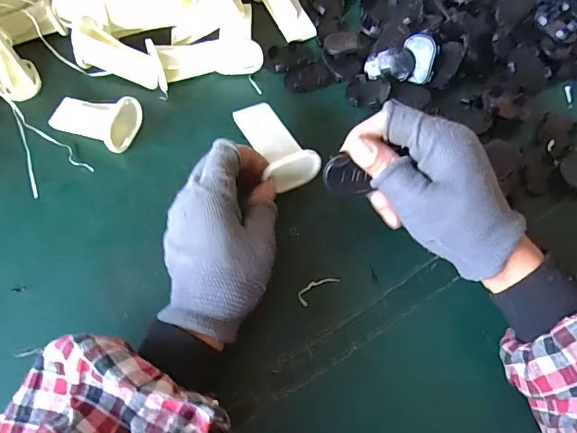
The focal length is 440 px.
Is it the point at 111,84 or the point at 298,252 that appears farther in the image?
the point at 111,84

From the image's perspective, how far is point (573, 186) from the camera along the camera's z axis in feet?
1.153

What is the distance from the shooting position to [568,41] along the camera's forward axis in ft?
1.350

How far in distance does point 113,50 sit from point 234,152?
19.3 cm

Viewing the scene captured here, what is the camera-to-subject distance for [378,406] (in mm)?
297

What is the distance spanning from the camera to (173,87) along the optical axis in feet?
1.353

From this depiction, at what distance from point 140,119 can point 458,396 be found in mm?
340

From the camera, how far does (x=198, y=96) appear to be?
412 mm

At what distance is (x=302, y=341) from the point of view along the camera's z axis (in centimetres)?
31.2

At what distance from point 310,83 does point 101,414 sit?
31.3 cm

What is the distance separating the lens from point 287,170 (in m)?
0.326

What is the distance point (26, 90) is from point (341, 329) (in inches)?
14.20

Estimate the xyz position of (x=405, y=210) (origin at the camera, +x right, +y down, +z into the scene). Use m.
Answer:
(0.074, -0.004, 0.276)

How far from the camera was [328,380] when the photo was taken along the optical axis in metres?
0.303

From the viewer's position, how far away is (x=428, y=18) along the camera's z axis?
41.3 cm

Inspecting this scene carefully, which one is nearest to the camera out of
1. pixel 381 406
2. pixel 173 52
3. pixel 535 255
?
pixel 535 255

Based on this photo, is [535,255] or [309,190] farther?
[309,190]

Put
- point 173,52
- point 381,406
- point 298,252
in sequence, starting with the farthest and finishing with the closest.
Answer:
1. point 173,52
2. point 298,252
3. point 381,406

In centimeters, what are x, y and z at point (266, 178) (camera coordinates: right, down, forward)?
(-1.6, -2.8, 32.4)

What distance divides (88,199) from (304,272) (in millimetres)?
195

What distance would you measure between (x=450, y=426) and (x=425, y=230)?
0.437 feet

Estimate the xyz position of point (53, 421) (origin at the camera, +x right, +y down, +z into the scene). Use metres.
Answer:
(-0.129, 0.113, 0.242)

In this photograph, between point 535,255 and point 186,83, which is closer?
point 535,255
